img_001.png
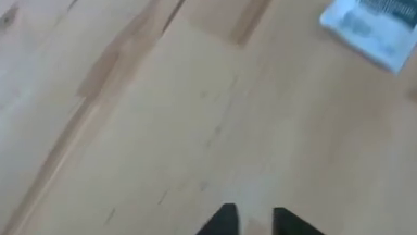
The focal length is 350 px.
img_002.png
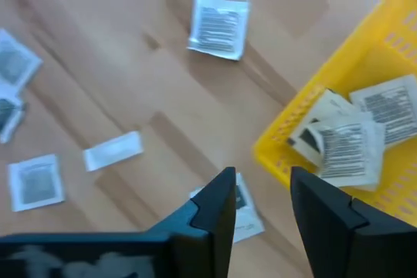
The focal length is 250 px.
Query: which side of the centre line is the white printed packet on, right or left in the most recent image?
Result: Left
